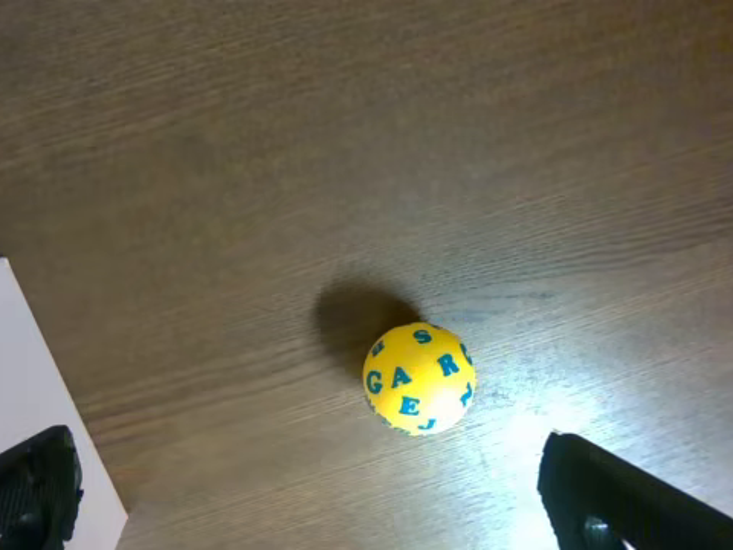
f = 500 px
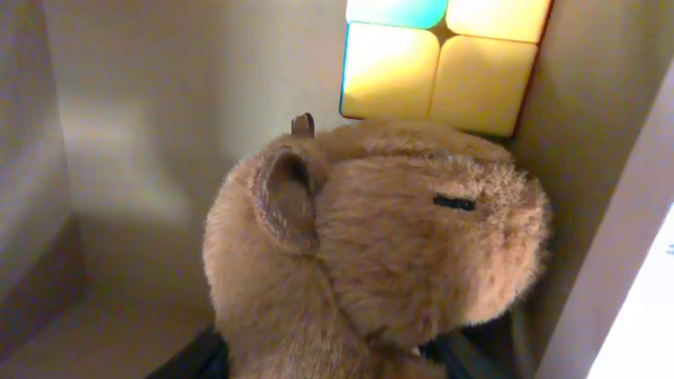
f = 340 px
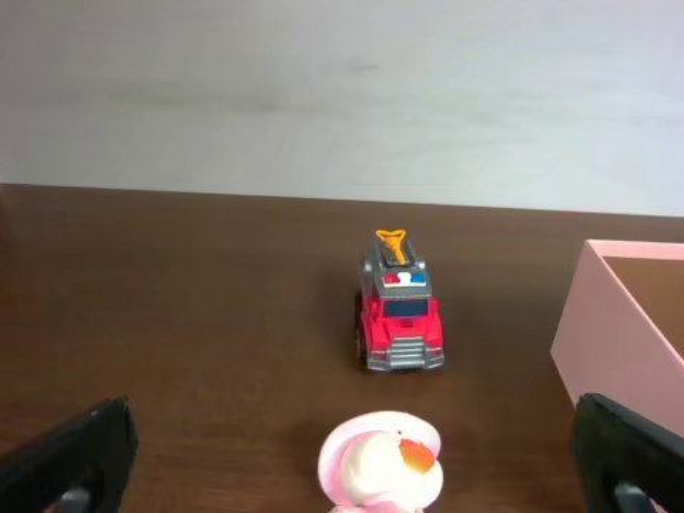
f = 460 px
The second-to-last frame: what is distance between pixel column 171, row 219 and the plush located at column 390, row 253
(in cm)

I'd say 14.1 centimetres.

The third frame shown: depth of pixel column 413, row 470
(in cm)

Somewhere near 22.7 centimetres.

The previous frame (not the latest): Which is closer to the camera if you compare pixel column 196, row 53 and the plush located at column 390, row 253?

The plush located at column 390, row 253 is closest.

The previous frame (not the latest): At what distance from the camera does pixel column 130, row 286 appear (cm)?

That's 18.8 centimetres.

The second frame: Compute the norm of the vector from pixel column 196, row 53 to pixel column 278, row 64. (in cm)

Around 3.6 centimetres.

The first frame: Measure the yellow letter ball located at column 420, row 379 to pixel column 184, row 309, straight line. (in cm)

It comes to 14.8 centimetres.

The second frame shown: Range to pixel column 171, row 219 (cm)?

17.3 centimetres or so.

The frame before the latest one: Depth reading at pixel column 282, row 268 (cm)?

Around 6.8 centimetres.

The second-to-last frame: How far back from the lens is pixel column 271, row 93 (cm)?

Estimated at 14.9 centimetres.

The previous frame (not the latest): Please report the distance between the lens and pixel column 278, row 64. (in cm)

Depth: 14.4 centimetres.

